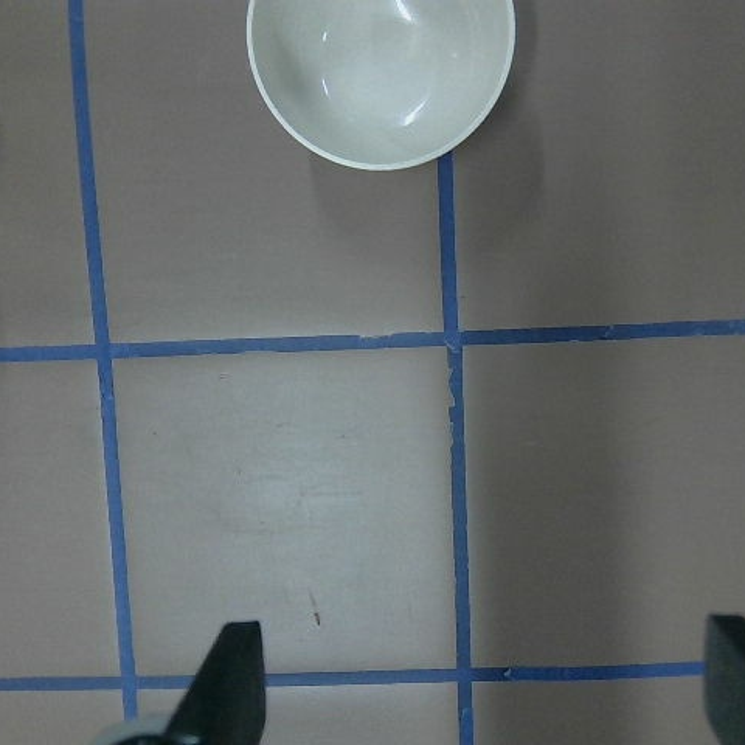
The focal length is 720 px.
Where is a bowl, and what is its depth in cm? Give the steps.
Location: (379, 84)
Endpoints: (256, 85), (503, 85)
Size in pixels = 503 - 256 = 247 px
Actual size ≈ 14.5 cm
Distance = focal length · actual size / size in pixels = 720 · 14.5 / 247 = 42.3 cm
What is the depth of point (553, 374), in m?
0.484
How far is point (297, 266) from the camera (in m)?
0.481
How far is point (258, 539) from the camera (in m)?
0.499
